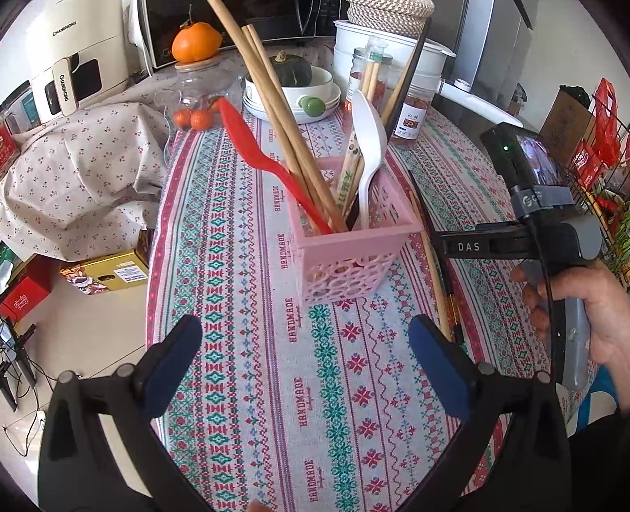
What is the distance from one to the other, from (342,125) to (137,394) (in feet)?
1.381

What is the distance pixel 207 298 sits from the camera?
0.680 feet

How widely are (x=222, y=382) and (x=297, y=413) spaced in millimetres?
64

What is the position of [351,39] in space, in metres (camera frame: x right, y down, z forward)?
(0.068, -0.369, 0.296)

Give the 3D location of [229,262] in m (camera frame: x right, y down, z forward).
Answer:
(-0.082, 0.007, 0.229)

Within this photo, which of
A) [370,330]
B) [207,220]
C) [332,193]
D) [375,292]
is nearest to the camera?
[332,193]

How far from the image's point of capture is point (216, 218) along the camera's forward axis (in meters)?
0.253

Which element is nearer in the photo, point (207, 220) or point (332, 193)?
point (332, 193)

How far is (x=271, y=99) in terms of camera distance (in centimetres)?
13.7

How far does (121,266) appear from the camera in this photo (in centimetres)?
43.1

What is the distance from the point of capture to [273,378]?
0.176 m

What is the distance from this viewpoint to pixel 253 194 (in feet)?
0.909

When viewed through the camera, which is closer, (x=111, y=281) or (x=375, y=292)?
(x=375, y=292)

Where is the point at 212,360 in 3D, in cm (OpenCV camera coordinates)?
(-8.3, 8.7, 17.8)

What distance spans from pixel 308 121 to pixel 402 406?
1.339ft

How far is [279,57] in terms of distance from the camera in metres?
0.300

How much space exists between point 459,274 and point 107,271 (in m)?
0.673

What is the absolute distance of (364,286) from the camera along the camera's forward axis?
0.203 metres

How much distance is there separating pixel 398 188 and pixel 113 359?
66.8 centimetres

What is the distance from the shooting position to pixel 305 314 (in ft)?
0.684

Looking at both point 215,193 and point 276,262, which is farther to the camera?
point 215,193

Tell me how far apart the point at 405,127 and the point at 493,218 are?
19.4cm

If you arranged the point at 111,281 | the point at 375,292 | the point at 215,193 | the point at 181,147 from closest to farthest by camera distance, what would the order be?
the point at 375,292 → the point at 215,193 → the point at 181,147 → the point at 111,281
